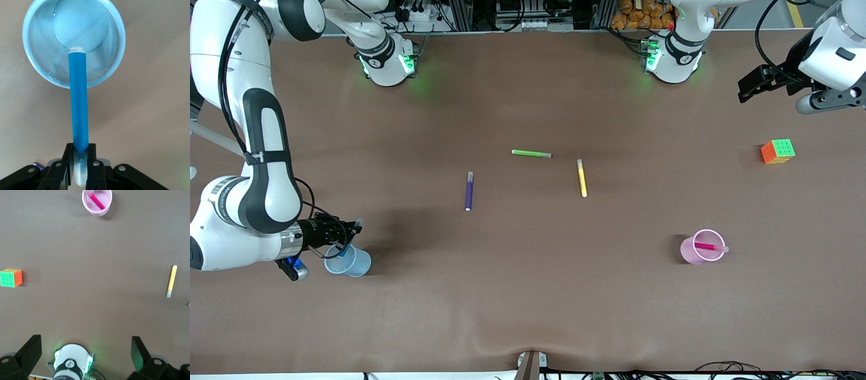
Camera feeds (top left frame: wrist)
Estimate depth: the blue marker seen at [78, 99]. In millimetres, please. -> About 136 millimetres
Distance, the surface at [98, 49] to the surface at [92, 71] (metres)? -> About 0.057 metres
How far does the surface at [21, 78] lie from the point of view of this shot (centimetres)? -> About 26.2 centimetres
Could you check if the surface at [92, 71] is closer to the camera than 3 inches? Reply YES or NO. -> NO
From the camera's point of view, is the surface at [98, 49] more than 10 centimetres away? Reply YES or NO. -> YES
